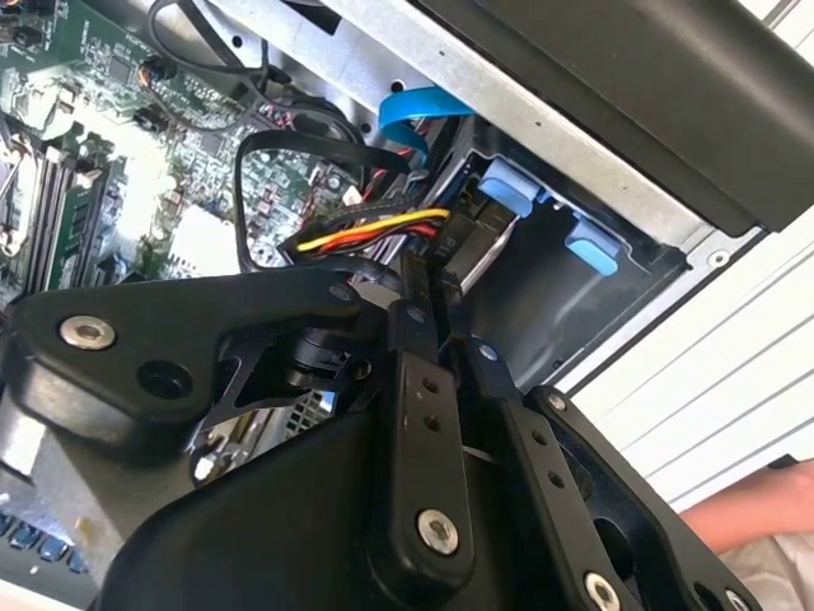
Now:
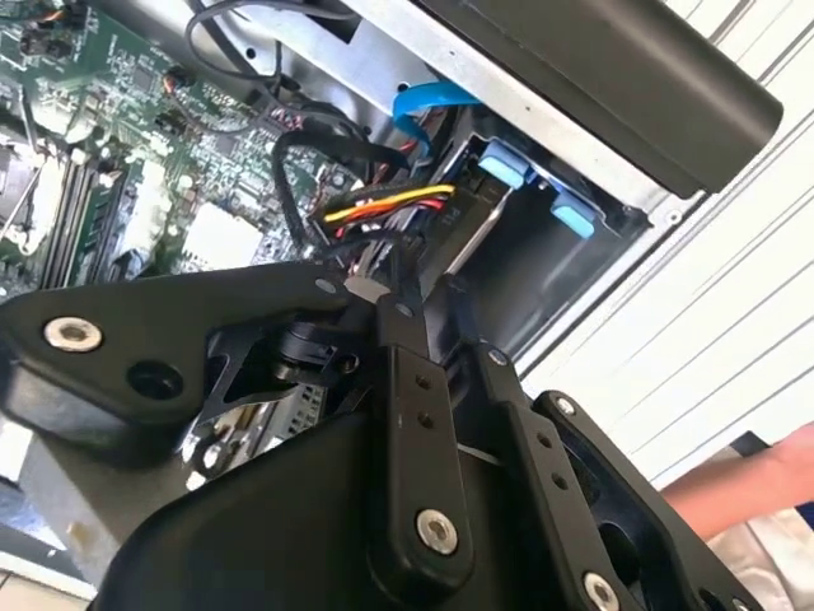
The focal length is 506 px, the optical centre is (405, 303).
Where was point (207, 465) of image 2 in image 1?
[199, 477]
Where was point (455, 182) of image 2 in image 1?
[450, 207]
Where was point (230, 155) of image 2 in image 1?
[217, 155]
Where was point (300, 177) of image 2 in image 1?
[293, 179]
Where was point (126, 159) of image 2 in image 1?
[107, 157]
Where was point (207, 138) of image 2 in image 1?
[192, 135]
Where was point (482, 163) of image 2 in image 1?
[483, 186]
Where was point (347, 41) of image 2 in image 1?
[331, 32]
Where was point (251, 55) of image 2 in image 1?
[237, 44]
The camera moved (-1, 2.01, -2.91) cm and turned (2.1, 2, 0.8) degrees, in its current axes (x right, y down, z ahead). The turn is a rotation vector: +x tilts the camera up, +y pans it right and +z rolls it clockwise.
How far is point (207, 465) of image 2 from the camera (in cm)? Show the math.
Same point in image 1: (199, 477)
Lens distortion: small
Corrected for the turn = (199, 477) rotated by (-2.1, -2, -0.8) degrees = (178, 504)
Parallax in y = 504 - 465 = 39 px
Pixels from centre = 504 - 303 = 201 px
Depth = (focal length * move down - pixels from centre * move ahead) / parallax = (506 * 2.01 - 201 * (-2.91)) / 39 = (1017.06 - (-584.91)) / 39 = 1601.97 / 39 = 41.1 cm
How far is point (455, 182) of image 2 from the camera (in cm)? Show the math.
Same point in image 1: (450, 207)
Lens distortion: small
Corrected for the turn = (450, 207) rotated by (-2.1, -2, -0.8) degrees = (431, 226)
Parallax in y = 226 - 182 = 44 px
Pixels from centre = 226 - 303 = -77 px
Depth = (focal length * move down - pixels from centre * move ahead) / parallax = (506 * 2.01 - (-77) * (-2.91)) / 44 = (1017.06 - 224.07) / 44 = 792.99 / 44 = 18.0 cm
